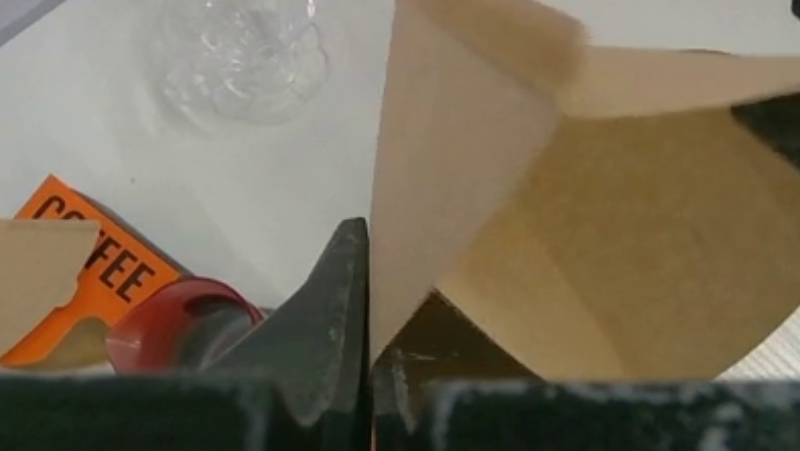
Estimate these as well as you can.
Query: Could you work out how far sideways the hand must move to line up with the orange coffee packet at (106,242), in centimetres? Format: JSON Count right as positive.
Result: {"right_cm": -17.0}
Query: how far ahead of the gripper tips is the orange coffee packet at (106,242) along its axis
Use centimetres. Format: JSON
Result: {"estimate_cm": 18.7}
